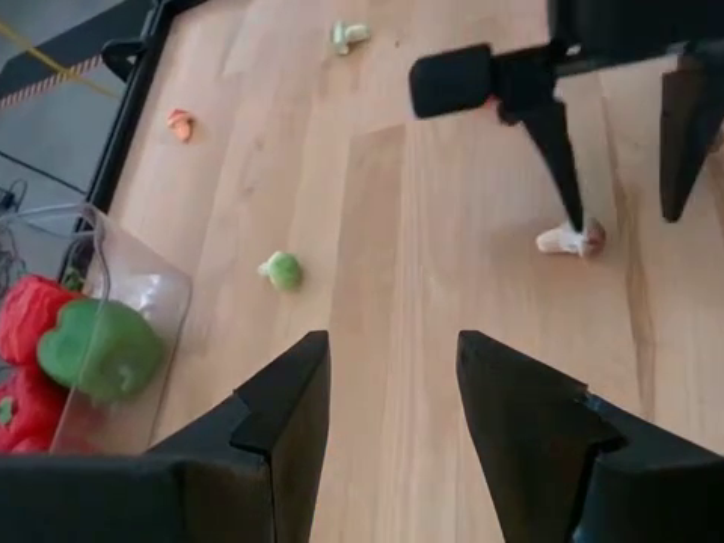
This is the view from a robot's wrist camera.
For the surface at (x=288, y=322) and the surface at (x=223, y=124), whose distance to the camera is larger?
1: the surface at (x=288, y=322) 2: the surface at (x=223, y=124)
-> 2: the surface at (x=223, y=124)
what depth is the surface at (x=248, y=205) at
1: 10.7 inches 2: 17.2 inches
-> 2: 17.2 inches
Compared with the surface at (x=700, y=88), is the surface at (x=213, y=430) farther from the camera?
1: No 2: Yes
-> 1: No
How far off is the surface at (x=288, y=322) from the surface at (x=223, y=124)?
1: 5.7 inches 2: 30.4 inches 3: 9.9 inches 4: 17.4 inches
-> 3: 9.9 inches
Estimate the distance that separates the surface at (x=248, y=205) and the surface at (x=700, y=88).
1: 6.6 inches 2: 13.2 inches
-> 2: 13.2 inches
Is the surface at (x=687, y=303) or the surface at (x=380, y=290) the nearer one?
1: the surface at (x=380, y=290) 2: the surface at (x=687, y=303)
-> 2: the surface at (x=687, y=303)
